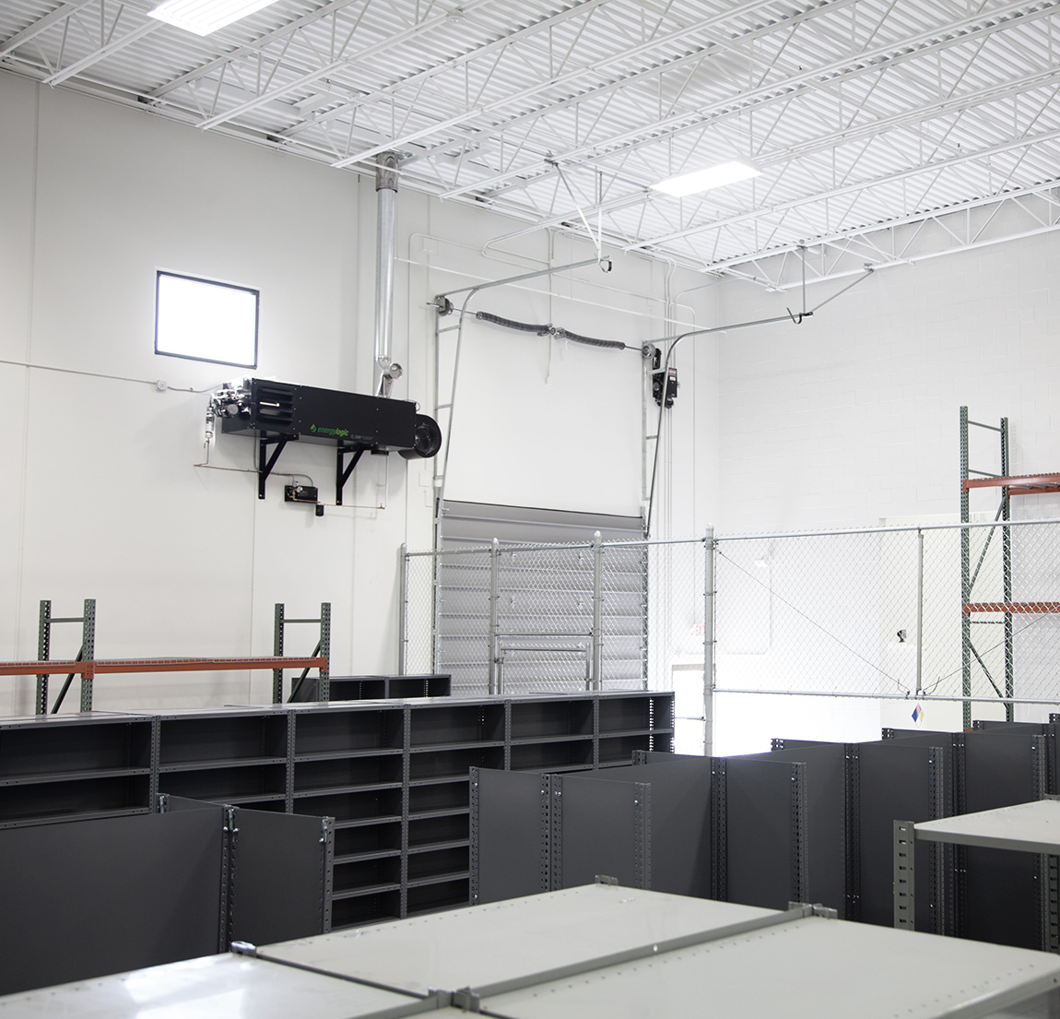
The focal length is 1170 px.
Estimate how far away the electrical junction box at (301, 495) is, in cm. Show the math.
Opposite edges: (284, 492), (318, 494)
True size ≈ 28.9 cm
Apparent size = √((318 − 284)² + (494 − 492)²) = 34 px
Distance = focal length × true size / apparent size = 1170 × 28.9 / 34 = 994.5 cm
